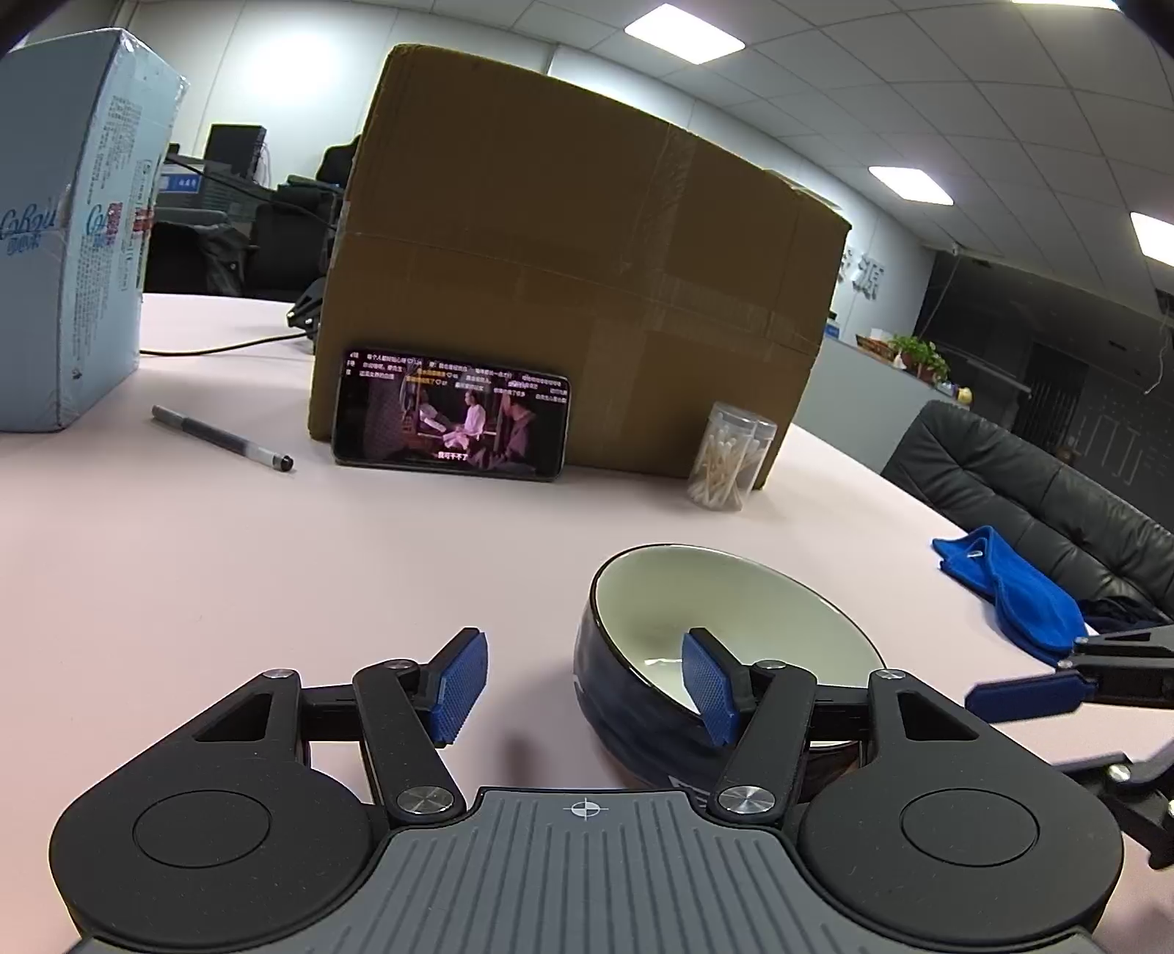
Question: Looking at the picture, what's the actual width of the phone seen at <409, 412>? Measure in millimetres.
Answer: 75 millimetres

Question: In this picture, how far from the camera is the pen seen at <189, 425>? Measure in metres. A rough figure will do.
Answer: 0.30 metres

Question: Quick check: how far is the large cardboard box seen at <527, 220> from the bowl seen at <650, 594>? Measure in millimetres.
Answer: 265 millimetres

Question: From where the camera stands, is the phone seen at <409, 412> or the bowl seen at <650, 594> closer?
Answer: the bowl

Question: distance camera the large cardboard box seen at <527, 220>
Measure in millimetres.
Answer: 332 millimetres

